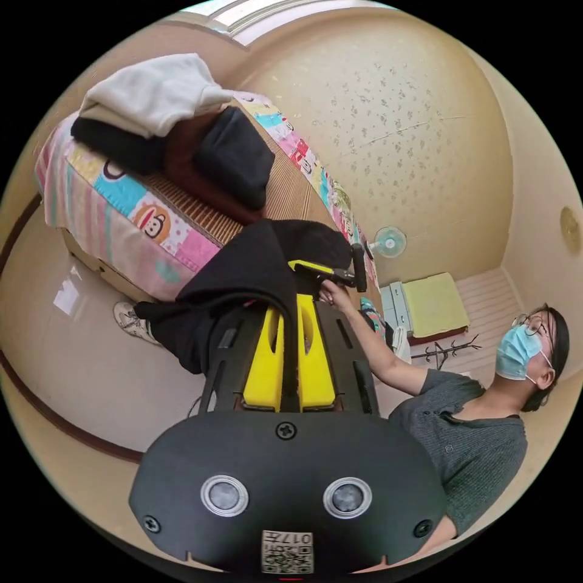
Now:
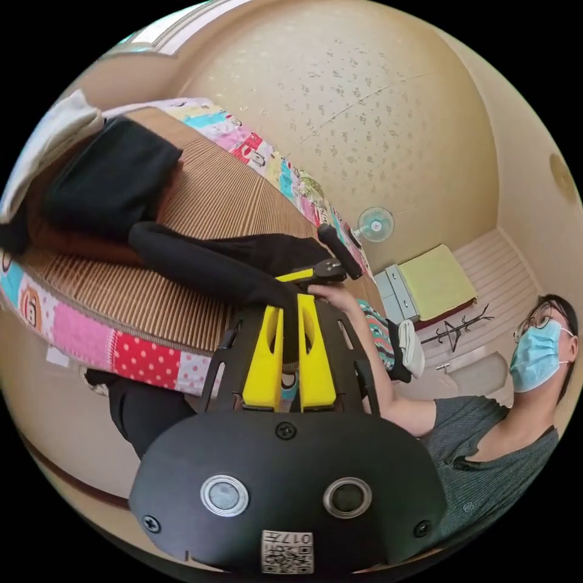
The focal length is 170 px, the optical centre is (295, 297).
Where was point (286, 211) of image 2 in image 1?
[324, 216]
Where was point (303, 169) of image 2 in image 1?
[337, 181]
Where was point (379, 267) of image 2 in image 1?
[385, 281]
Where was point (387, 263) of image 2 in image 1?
[392, 279]
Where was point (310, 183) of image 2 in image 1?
[341, 195]
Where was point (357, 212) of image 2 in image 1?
[376, 228]
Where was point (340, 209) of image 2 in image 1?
[361, 222]
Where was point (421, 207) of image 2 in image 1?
[432, 235]
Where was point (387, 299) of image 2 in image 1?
[386, 311]
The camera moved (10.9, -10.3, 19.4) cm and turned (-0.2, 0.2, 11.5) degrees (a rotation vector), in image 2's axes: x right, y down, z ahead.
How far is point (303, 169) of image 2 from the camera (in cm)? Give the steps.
In image 1: (337, 181)
Lens distortion: too large to triangulate
Depth ≈ 128.7 cm
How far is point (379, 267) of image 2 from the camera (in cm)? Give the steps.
In image 1: (385, 281)
Lens distortion: too large to triangulate
Depth ≈ 242.5 cm
